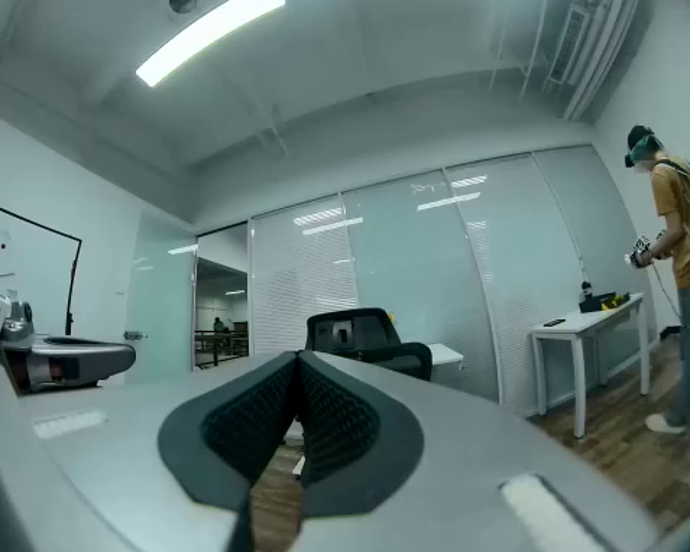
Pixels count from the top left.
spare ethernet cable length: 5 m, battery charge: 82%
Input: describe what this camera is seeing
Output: A wrist-camera view with dark gripper fingers in front, looking into an office-like room with a black mesh chair, frosted glass panels, a small white table and a person standing at the right.
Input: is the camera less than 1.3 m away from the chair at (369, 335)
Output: Yes.
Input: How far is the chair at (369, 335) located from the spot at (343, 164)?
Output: 2.04 m.
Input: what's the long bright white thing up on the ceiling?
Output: A ceiling light
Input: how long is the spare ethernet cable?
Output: The spare ethernet cable is 5 m long.
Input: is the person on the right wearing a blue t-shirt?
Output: No, it's an orange-tan t-shirt.
